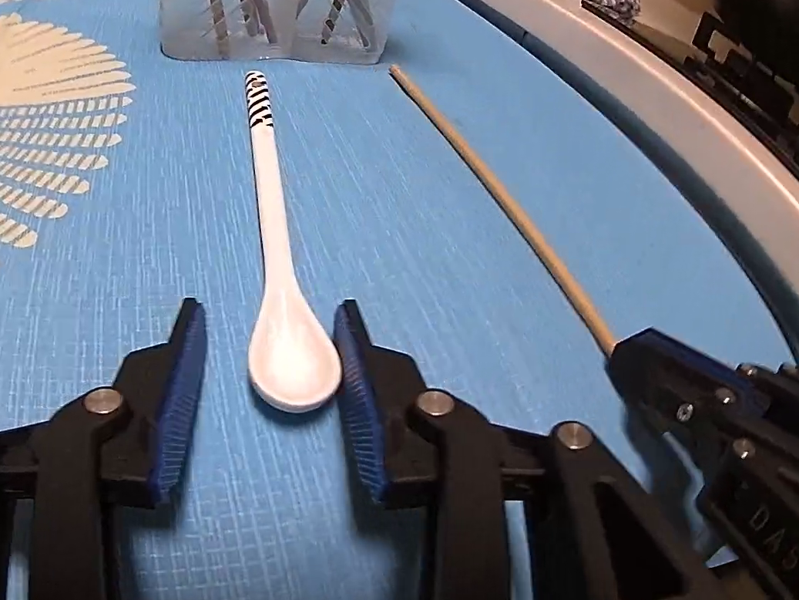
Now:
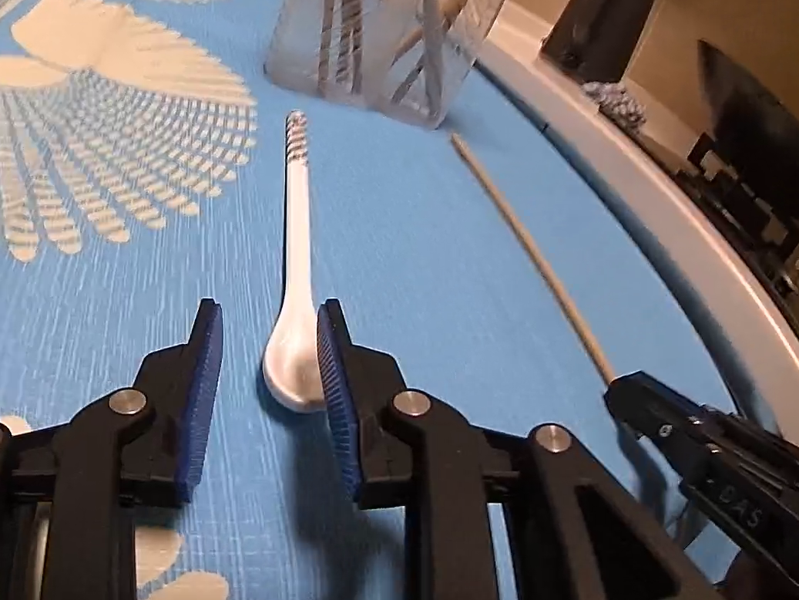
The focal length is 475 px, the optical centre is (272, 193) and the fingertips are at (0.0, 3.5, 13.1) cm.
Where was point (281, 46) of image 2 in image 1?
[167, 11]
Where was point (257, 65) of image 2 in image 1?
[154, 39]
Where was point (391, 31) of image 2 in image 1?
out of view
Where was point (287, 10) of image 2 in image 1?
out of view
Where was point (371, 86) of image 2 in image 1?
[285, 31]
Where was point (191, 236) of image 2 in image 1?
[21, 275]
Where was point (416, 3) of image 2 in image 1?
out of view
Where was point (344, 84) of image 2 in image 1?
[257, 35]
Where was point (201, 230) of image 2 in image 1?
[34, 265]
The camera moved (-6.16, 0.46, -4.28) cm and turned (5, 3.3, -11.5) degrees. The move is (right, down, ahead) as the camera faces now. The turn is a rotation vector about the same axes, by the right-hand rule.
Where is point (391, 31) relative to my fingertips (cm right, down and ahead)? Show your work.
In image 1: out of view, so can't triangulate
Estimated depth ≈ 29.7 cm
Right of the camera ≈ 7.9 cm
Down from the camera ≈ -10.8 cm
Offset = (right, down, depth) - fingertips = (7.9, -10.8, 29.7) - (0.0, 3.5, 13.1) = (7.9, -14.3, 16.6) cm
Between the fingers? no
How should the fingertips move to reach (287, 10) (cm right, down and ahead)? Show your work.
In image 1: out of view, so can't triangulate
Estimated depth ≈ 29.0 cm
Right of the camera ≈ 1.0 cm
Down from the camera ≈ -11.8 cm
Offset = (right, down, depth) - fingertips = (1.0, -11.8, 29.0) - (0.0, 3.5, 13.1) = (1.0, -15.3, 15.9) cm
Between the fingers? no
